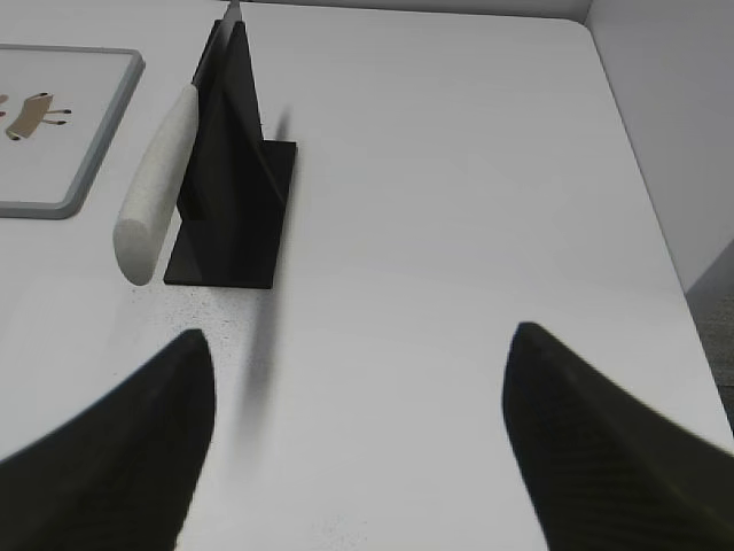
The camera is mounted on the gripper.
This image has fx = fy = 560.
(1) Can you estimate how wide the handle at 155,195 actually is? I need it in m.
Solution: 0.021 m, roughly.
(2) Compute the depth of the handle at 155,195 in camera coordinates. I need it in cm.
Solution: It's about 26.9 cm away.
